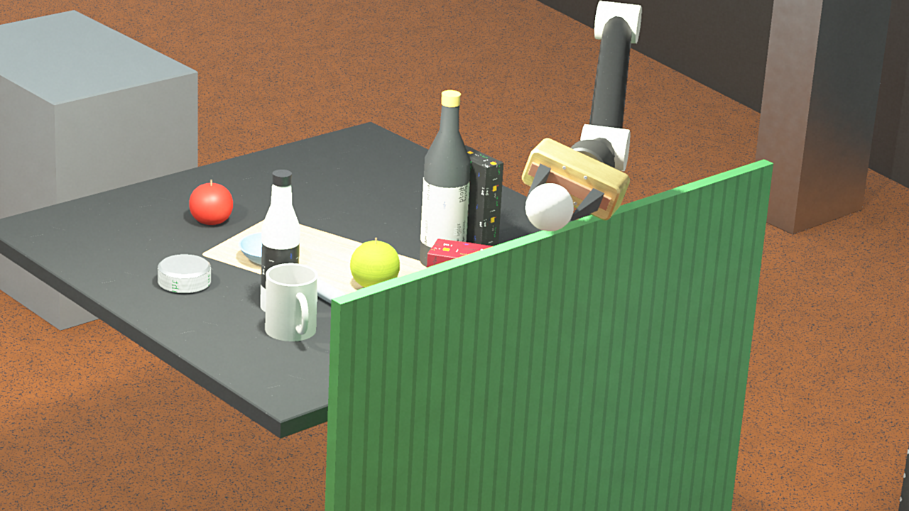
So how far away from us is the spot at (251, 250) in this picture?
about 3.68 m
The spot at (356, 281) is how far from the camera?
about 3.57 m
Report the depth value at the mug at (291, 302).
about 3.37 m
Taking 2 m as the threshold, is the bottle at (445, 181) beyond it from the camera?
yes
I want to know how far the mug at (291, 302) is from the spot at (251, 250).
about 0.33 m
